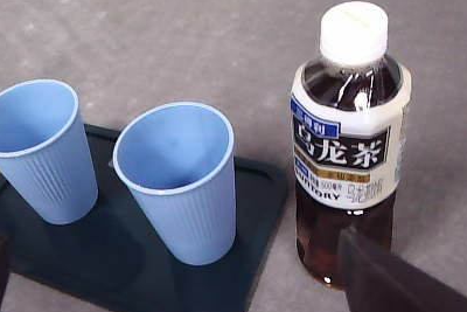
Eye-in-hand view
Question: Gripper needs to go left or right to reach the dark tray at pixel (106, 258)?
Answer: Left

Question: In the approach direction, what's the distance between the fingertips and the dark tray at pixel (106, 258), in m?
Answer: About 0.250 meters

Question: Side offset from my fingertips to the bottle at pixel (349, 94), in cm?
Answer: Right: 8.6 centimeters

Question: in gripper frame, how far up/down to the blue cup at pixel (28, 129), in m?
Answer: Down: 0.094 meters

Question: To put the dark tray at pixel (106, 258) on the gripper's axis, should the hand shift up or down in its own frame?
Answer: Down

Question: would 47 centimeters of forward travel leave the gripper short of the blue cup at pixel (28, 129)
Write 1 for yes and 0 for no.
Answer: 0

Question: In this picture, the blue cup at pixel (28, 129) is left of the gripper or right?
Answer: Left

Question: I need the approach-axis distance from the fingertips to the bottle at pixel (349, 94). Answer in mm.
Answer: About 143 millimeters

